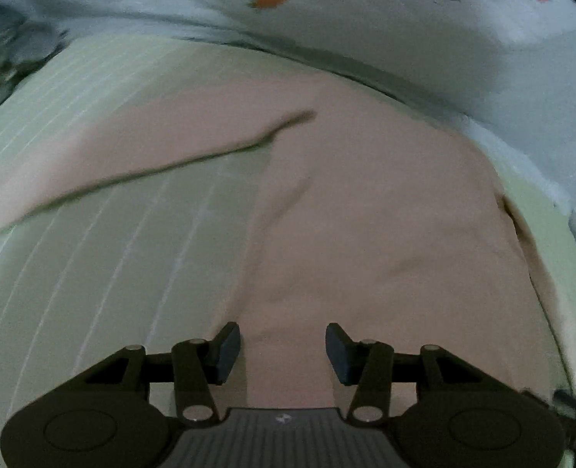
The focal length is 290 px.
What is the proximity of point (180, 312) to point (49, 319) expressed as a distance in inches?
4.00

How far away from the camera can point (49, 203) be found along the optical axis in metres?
0.194

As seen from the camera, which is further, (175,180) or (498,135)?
(498,135)

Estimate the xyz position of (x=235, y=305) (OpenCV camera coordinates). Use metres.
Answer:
(-0.036, 0.049, 0.194)

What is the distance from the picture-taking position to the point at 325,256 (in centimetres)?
24.0

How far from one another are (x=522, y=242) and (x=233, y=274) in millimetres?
459

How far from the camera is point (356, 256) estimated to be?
9.76 inches

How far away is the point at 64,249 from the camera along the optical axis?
17.7cm

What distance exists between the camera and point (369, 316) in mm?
212

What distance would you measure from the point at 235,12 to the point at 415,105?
381 mm

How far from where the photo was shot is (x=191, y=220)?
22.5 cm

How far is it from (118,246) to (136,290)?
4.1cm

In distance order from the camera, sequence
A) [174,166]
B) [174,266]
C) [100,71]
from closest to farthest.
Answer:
[174,266], [174,166], [100,71]

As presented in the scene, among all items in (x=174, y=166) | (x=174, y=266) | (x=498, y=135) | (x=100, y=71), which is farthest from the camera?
(x=498, y=135)

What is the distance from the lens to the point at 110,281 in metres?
0.176

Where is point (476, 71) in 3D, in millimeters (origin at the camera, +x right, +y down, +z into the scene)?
(338, -299, 378)

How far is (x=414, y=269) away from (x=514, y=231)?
0.287 m

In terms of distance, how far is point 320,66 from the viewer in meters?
0.474

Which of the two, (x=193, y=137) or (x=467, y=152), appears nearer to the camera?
(x=193, y=137)

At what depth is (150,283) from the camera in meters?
0.185

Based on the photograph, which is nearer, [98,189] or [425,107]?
[98,189]

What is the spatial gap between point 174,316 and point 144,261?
0.158ft

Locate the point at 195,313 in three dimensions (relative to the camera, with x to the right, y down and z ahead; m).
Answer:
(-0.062, 0.053, 0.182)
